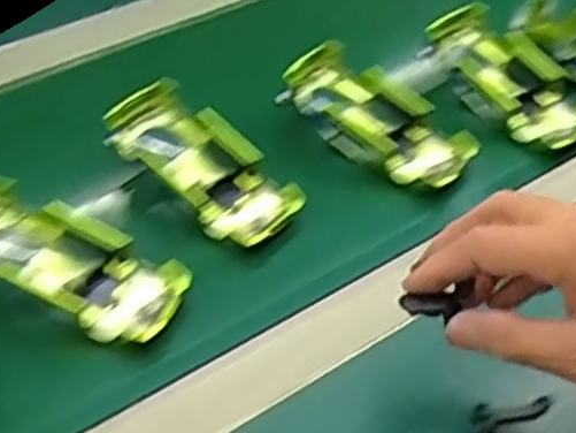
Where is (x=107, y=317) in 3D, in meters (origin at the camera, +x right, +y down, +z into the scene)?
(-0.101, 0.056, 0.442)

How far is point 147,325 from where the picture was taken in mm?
429

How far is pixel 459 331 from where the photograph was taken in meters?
0.34

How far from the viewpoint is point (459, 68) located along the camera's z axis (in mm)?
565

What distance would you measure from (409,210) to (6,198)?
25.2cm

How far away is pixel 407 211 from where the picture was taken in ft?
1.71

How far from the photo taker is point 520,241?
316 millimetres

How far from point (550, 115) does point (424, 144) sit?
0.334 ft

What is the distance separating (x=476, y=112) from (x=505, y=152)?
5.0 cm

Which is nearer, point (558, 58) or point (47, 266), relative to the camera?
point (47, 266)

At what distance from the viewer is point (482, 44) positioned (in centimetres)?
60.1

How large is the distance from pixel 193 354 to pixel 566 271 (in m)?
0.23

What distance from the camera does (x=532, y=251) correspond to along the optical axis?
0.31m

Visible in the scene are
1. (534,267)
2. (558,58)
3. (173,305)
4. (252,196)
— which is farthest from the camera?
(558,58)

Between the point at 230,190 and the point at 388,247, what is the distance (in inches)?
4.26

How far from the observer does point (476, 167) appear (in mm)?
540

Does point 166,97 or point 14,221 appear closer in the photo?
point 14,221

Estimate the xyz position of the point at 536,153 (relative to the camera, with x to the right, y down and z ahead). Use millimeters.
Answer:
(168, -42, 536)

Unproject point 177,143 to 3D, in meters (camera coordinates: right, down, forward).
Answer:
(-0.075, -0.050, 0.537)

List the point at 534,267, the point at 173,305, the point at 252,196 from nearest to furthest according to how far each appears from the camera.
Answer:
the point at 534,267 < the point at 173,305 < the point at 252,196

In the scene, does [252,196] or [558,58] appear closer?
[252,196]

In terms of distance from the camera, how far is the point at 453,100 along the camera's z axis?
0.59 m

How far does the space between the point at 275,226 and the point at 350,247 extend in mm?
55
